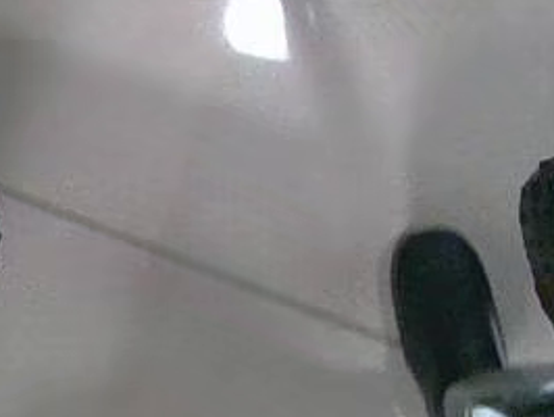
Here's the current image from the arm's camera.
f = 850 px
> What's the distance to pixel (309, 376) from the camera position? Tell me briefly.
Around 61.6 cm.
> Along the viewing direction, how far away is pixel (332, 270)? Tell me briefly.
Pixel (332, 270) sits about 61.7 cm away.
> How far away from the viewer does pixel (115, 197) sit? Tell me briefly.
It's roughly 63.4 cm from the lens.
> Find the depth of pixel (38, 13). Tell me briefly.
Roughly 64.2 cm.
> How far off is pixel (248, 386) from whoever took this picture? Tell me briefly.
I'd estimate 62.0 cm.
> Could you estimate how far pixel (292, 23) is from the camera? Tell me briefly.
About 62.2 cm from the camera.
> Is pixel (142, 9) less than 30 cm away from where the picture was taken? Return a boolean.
False
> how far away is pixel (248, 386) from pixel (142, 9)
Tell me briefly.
It's about 28.9 cm.
